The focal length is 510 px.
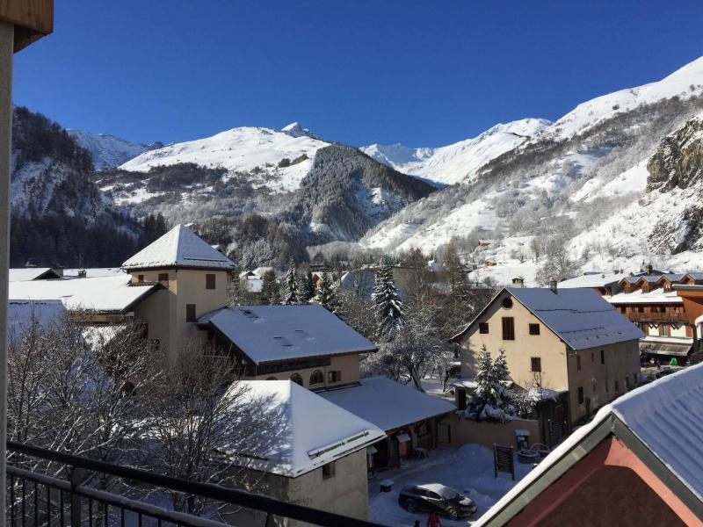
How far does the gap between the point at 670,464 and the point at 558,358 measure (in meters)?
32.9

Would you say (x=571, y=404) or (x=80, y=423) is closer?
(x=80, y=423)

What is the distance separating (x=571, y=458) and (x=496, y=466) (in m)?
24.1

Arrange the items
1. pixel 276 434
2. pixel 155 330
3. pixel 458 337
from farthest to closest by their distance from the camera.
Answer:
pixel 458 337
pixel 155 330
pixel 276 434

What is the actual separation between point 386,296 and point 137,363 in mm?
34877

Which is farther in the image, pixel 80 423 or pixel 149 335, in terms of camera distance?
pixel 149 335

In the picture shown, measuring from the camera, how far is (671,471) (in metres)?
2.81

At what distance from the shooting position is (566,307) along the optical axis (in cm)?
3856

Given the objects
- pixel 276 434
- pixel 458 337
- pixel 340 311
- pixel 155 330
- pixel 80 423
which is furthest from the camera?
pixel 340 311

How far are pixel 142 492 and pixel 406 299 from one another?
54.8 m

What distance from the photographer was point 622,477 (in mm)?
3424

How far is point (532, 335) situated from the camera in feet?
114

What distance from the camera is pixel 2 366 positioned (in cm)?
262

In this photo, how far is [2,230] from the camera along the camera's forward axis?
8.69 feet

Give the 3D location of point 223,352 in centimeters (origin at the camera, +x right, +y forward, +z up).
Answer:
(-685, 2742, -478)

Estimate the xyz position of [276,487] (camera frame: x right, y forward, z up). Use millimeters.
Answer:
(-2389, 16281, -7138)

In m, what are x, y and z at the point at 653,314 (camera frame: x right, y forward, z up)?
(34.63, 58.75, -5.80)

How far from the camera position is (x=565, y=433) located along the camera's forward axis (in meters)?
32.1

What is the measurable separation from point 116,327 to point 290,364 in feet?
29.7

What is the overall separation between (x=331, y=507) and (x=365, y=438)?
2.57 meters

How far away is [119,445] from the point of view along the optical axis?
15.9m

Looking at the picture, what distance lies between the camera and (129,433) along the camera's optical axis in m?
16.2

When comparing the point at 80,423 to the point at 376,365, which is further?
the point at 376,365
